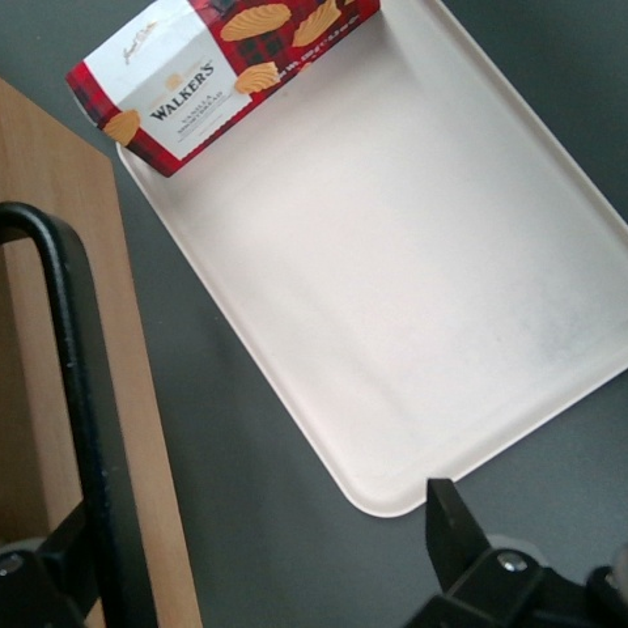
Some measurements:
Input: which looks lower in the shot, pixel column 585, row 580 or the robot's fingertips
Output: pixel column 585, row 580
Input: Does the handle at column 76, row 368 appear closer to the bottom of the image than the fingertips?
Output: no
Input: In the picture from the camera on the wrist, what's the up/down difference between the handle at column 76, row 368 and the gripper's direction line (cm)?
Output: 4.4 up
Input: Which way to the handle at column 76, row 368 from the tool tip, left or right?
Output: left
